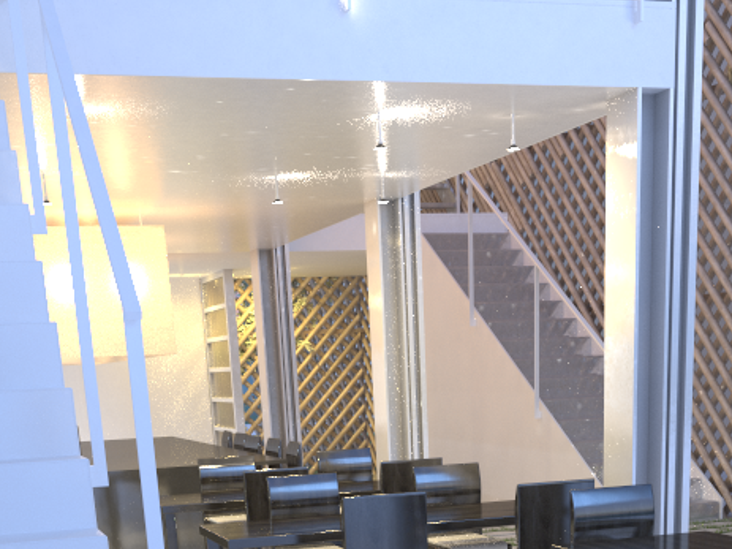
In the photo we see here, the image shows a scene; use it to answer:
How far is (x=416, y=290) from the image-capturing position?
5043mm

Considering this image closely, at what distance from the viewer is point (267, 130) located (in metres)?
3.58

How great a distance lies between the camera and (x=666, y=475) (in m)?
3.23

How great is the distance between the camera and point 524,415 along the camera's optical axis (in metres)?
6.09

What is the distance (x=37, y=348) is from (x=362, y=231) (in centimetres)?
510

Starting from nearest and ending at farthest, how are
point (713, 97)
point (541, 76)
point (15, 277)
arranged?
point (15, 277), point (541, 76), point (713, 97)

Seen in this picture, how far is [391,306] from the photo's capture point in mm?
5072

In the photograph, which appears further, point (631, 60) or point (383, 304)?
point (383, 304)

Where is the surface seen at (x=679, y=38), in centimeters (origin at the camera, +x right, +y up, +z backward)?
(69, 47, -328)

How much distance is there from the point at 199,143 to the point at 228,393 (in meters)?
4.52

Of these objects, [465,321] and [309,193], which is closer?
[309,193]

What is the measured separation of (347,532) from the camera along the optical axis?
2851mm

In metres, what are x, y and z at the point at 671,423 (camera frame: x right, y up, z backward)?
(0.73, -0.33, -3.23)

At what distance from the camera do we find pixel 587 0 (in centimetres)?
321

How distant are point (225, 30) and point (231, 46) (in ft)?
0.09

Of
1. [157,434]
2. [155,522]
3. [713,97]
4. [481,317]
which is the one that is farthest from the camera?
[157,434]

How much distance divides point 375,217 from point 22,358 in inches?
120

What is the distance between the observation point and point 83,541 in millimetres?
1706

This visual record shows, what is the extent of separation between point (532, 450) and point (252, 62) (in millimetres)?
3375

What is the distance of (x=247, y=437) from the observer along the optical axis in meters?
6.03

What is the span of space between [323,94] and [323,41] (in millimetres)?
158

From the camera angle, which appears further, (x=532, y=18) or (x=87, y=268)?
(x=87, y=268)

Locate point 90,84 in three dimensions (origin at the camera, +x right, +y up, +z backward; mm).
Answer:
(-544, 339, -2977)
